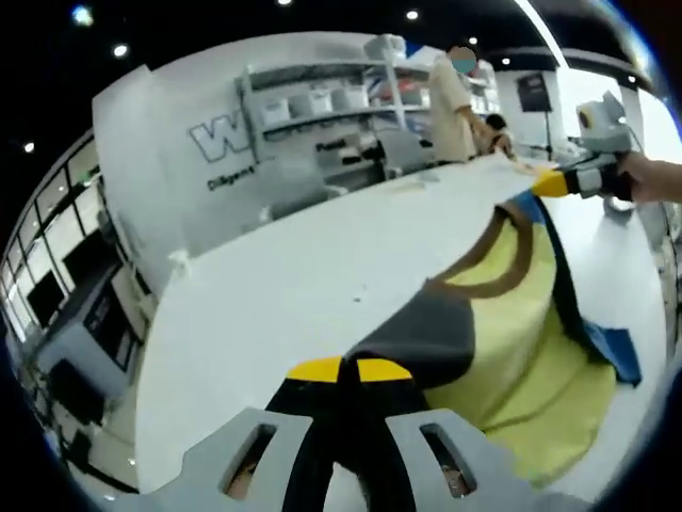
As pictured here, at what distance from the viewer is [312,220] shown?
784mm

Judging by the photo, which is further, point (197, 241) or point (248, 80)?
point (197, 241)

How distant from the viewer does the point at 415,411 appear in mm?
61

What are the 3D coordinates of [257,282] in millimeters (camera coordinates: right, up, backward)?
(-209, -60, -503)

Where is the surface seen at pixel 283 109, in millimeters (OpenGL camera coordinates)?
(-549, 1297, -1643)

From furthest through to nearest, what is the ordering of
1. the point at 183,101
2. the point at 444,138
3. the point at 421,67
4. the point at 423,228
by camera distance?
the point at 421,67 → the point at 183,101 → the point at 444,138 → the point at 423,228

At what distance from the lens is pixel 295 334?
34.1 centimetres

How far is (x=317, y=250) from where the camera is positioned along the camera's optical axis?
0.575 m

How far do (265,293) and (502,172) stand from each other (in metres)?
1.229

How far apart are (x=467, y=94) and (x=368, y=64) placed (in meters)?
1.431

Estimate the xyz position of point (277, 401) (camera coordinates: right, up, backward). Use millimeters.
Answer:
(-25, -53, -69)

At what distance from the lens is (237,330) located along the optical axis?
0.370 m

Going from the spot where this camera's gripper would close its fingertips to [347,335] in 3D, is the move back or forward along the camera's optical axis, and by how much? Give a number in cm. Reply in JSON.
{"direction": "forward", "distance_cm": 19.7}

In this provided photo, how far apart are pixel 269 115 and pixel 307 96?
41.0 centimetres

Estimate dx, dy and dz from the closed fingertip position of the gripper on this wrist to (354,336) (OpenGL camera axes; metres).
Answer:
(0.014, -0.066, -0.192)

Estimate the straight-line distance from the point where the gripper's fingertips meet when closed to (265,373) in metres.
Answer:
0.226

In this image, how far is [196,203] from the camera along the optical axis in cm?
196.5

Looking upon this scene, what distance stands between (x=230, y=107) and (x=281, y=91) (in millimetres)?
606

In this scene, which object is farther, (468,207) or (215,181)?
(215,181)

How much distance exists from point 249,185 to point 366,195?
5.965ft

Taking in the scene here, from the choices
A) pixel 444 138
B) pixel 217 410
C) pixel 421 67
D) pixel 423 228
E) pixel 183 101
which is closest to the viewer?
pixel 217 410

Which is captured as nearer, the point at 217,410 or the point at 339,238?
the point at 217,410

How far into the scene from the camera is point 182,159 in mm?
1734

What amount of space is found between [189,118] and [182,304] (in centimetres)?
228.1

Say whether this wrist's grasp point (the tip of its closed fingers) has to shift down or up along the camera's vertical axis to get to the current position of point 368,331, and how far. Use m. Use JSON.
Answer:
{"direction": "down", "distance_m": 0.059}

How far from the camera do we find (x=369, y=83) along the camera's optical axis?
241.5 centimetres

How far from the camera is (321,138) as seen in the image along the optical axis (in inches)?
95.95
